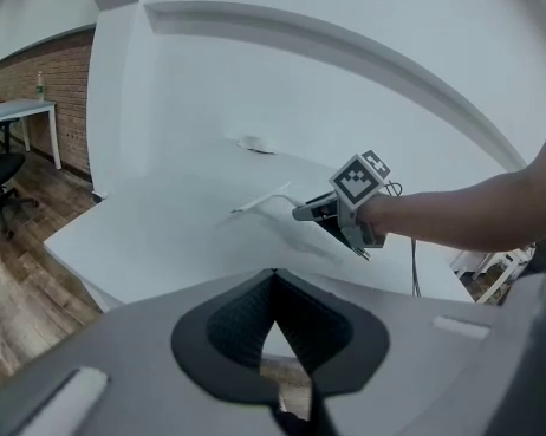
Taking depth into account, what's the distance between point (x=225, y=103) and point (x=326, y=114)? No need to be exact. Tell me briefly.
I get 61 cm.
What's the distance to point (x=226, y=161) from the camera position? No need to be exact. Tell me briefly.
The depth is 69 cm.
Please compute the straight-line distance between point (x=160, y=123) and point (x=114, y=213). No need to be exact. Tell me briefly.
103 cm
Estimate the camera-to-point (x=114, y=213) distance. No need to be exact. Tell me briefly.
The camera is 30 cm from point (x=114, y=213).
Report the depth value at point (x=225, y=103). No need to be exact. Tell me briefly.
It's roughly 90 cm from the lens.
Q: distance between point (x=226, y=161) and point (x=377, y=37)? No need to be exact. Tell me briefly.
I get 96 cm.
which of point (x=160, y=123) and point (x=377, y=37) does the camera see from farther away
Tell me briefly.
That's point (x=160, y=123).
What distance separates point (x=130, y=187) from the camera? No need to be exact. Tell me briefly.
Roughly 38 cm from the viewpoint.
